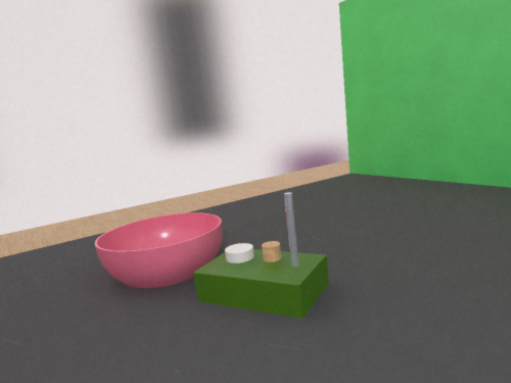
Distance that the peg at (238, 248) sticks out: 10 mm
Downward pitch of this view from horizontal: 11°
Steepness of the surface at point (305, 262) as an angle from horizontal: 0°
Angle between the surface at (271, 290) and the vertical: 0°
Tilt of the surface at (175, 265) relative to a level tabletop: 73°
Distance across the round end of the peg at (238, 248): 27 mm
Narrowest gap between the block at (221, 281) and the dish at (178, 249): 21 mm
